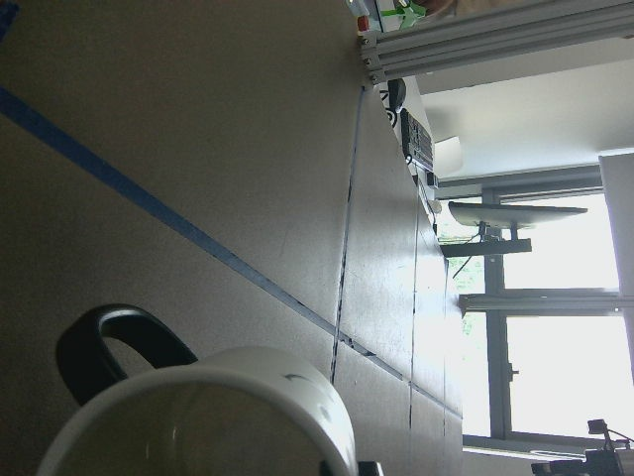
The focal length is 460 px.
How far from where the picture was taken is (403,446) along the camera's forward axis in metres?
0.739

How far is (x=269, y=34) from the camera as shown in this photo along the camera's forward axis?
1.304 ft

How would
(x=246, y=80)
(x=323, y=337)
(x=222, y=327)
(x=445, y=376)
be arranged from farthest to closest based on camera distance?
(x=445, y=376), (x=323, y=337), (x=246, y=80), (x=222, y=327)

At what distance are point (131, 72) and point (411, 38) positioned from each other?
0.458 meters

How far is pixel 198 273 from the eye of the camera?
0.288 m

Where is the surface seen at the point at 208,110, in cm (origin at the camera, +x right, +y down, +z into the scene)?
(-7.3, -8.7, 30.9)

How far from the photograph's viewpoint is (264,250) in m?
0.365

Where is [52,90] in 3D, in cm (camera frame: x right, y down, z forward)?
(-11.7, -6.6, 20.3)

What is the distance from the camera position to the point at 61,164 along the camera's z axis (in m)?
0.204

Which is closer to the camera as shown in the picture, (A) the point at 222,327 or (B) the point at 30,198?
(B) the point at 30,198

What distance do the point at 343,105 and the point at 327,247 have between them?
188 mm

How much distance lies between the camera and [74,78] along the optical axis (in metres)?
0.213

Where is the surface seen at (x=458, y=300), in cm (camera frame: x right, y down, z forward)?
(46.4, 19.9, 152.2)

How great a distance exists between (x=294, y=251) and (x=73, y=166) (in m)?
0.227

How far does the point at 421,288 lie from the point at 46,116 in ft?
2.759

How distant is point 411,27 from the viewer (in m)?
0.608

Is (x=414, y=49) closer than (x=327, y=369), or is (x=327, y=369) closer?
(x=327, y=369)

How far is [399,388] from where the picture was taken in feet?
2.428

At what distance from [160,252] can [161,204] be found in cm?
2.7

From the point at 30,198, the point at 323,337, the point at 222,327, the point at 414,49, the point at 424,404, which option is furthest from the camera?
the point at 424,404

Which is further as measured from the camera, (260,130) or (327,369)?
(327,369)

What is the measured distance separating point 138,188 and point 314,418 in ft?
0.563

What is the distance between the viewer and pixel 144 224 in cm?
24.8
